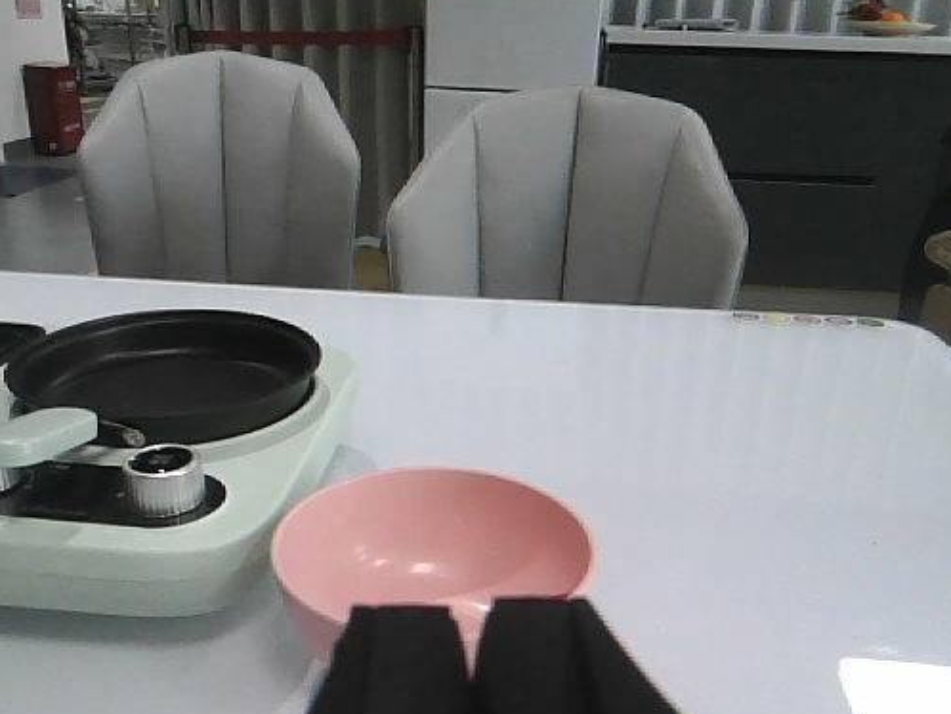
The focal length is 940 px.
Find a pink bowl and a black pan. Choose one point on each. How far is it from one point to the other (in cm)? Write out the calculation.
Pink bowl: at (430, 537), depth ≈ 44.0 cm
Black pan: at (176, 375), depth ≈ 55.4 cm
Offset in the image plane ≈ 17.2 cm
Depth offset = 55.4 - 44.0 = 11.4 cm
Distance = sqrt(offset in the image plane^2 + depth offset^2) = sqrt(17.2^2 + 11.4^2) = 20.6 cm
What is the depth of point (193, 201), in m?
1.769
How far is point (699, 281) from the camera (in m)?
1.231
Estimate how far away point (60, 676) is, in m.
0.393
